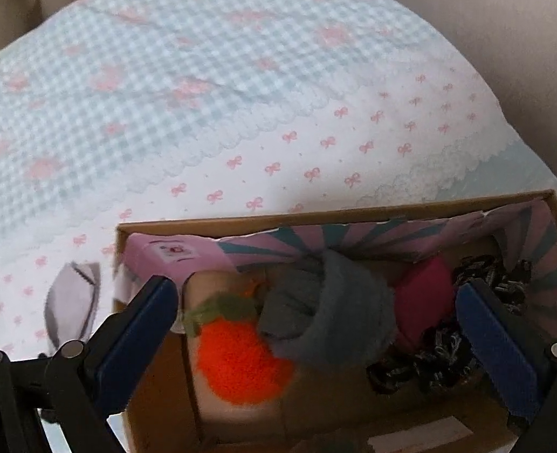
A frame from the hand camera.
> What's the as-the-crow-flies distance from point [456, 393] to point [117, 391]?
A) 5.0 inches
B) 10.4 inches
B)
> quick check: point [238, 68] or point [456, 393] closer to cam?
A) point [238, 68]
B) point [456, 393]
B)
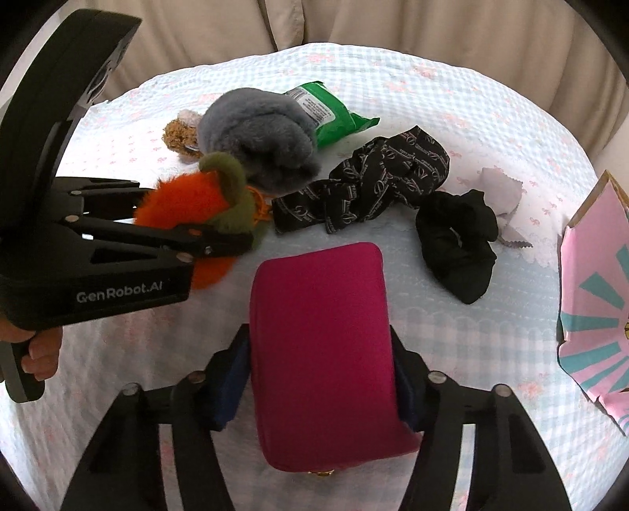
> What's the as-the-crow-flies distance from point [398, 78] to point [355, 298]?
A) 9.4 inches
B) 15.9 inches
C) 45.1 inches
D) 26.8 inches
B)
> quick check: point [398, 78] or point [213, 398] closer to cam?
A) point [213, 398]
B) point [398, 78]
A)
